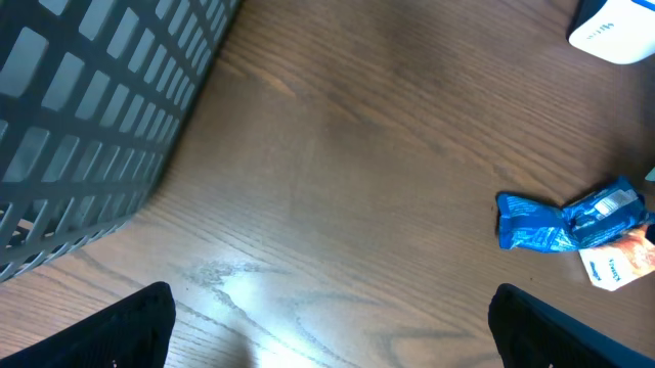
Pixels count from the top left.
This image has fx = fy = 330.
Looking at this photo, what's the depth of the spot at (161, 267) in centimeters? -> 35 centimetres
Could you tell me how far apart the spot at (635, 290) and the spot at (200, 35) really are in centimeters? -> 56 centimetres
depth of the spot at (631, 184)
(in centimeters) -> 40 centimetres
